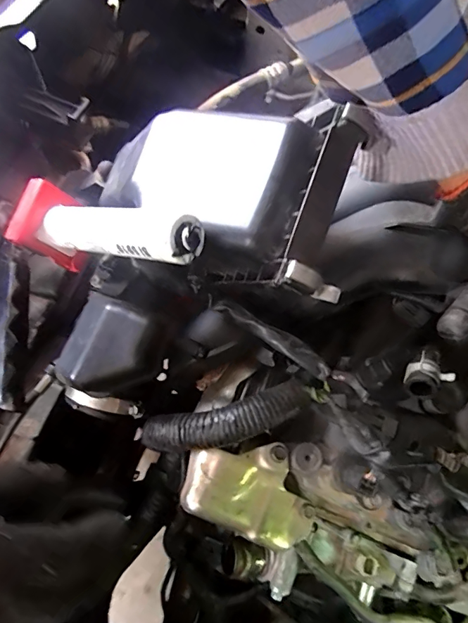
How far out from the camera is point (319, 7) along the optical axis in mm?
210

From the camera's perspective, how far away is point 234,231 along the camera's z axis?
0.276 meters

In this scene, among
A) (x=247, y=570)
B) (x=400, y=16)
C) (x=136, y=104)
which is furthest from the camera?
(x=136, y=104)

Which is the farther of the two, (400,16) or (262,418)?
(262,418)

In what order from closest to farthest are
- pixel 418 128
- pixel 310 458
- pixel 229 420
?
pixel 418 128, pixel 229 420, pixel 310 458

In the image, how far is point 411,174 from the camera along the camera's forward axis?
0.983 feet

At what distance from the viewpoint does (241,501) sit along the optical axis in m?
0.338

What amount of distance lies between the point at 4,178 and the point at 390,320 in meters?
0.421

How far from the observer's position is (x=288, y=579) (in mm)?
394

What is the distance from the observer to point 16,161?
1.596 ft

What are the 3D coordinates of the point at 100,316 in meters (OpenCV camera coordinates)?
(-0.095, 0.004, 0.312)

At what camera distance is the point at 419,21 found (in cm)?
21.6

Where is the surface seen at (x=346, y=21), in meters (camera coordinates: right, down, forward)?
(0.054, -0.140, 0.214)

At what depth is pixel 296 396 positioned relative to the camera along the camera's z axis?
1.048 ft

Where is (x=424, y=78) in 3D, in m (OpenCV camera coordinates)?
(0.101, -0.124, 0.235)

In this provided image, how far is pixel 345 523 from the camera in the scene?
16.20 inches

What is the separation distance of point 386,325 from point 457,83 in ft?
0.629

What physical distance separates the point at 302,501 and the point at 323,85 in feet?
1.030

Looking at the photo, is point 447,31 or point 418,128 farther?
point 418,128

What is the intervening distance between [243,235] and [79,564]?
0.203 m

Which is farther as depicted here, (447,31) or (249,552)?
(249,552)

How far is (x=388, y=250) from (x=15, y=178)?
400 millimetres

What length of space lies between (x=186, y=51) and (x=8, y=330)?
55.2cm
